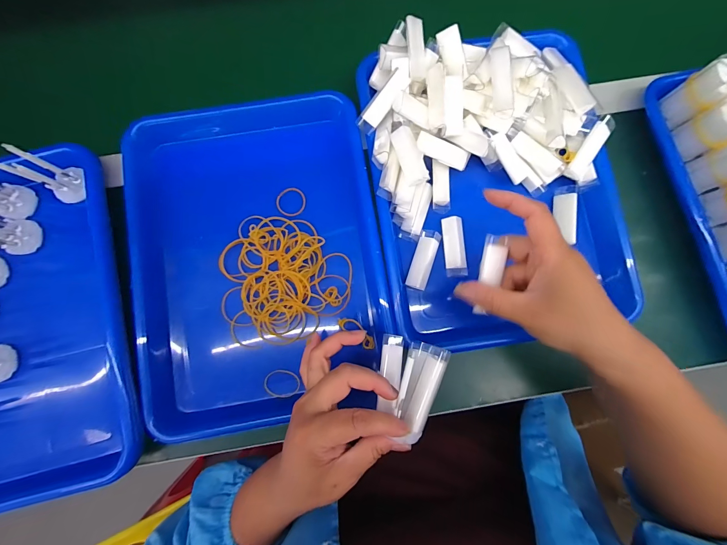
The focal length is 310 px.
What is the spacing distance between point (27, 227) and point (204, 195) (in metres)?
0.17

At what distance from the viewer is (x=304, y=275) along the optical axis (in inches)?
12.52

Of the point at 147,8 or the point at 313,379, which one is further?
the point at 147,8

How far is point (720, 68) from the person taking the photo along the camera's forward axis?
288 mm

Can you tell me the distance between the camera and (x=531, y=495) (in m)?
0.24

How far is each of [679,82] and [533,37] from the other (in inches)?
6.16

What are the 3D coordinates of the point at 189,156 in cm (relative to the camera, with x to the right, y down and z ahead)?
(-20.6, -13.7, 36.9)

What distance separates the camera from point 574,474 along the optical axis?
32.9 cm

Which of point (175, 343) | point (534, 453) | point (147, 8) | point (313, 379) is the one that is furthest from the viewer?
point (147, 8)

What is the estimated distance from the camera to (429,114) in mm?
313

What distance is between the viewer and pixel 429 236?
1.082ft

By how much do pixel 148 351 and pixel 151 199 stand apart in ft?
0.53

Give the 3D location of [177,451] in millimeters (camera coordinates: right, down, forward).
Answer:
(-188, 180, 314)

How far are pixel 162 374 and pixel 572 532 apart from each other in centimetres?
36.4

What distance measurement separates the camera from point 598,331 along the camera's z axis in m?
0.21

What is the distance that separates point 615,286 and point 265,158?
1.438 feet

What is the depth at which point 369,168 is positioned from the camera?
32.7cm

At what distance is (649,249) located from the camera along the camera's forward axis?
352 millimetres

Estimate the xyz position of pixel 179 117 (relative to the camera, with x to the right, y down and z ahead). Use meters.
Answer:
(-0.203, -0.172, 0.344)

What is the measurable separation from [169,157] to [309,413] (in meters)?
0.32

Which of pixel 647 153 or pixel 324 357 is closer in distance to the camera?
pixel 324 357

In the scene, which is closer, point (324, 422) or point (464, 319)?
point (324, 422)

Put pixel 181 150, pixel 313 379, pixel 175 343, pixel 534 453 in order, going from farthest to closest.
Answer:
pixel 181 150 > pixel 175 343 > pixel 534 453 > pixel 313 379
